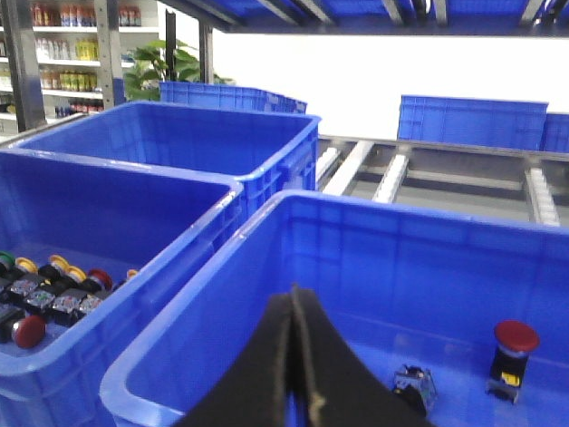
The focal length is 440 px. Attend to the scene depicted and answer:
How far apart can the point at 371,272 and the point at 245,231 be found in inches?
6.33

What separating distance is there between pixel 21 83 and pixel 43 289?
0.782 meters

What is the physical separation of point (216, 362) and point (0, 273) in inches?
15.02

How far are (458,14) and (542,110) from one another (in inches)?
17.41

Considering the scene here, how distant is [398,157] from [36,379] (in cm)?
83.3

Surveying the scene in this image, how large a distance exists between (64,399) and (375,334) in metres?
0.328

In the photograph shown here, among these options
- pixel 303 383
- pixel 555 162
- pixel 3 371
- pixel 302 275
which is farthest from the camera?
pixel 555 162

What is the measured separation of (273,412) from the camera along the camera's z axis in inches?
2.61

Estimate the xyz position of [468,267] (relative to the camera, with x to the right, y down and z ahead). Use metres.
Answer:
(0.190, 0.056, 0.458)

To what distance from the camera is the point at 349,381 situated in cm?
7.5

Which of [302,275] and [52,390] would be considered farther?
[302,275]

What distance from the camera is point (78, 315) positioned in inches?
20.34

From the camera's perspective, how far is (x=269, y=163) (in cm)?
59.0

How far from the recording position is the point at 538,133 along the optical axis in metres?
1.077

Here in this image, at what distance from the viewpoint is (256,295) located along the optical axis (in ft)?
1.524

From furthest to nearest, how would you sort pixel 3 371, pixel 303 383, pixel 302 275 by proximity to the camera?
pixel 302 275 > pixel 3 371 > pixel 303 383

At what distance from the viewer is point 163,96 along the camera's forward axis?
1476 millimetres

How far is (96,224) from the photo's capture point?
644 mm

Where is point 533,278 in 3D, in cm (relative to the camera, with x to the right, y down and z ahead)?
(24.4, 6.4, 43.7)

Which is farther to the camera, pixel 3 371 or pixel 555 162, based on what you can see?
pixel 555 162

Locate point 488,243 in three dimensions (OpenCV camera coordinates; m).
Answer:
(0.201, 0.029, 0.438)

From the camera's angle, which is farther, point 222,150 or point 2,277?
point 222,150

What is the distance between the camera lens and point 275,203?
48.9cm
